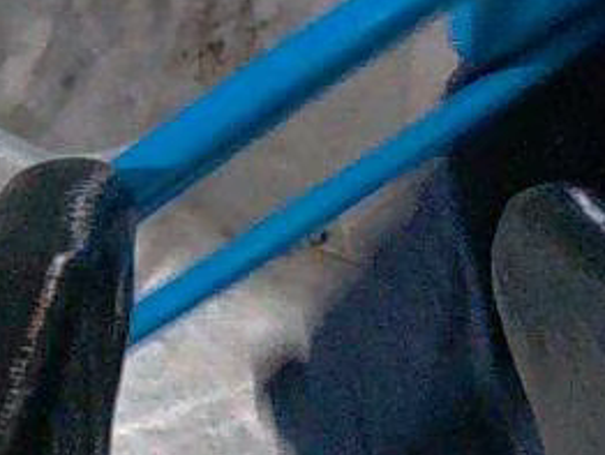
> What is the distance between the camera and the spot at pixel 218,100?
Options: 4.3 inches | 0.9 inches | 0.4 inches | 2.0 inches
4.3 inches
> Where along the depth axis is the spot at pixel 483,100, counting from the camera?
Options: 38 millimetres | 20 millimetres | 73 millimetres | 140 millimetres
140 millimetres
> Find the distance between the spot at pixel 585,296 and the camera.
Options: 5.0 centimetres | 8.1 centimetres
8.1 centimetres
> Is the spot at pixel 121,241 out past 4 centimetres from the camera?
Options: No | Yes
Yes
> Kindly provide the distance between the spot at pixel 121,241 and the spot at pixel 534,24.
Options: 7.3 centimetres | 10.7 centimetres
7.3 centimetres
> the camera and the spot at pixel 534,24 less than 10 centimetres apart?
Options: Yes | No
No
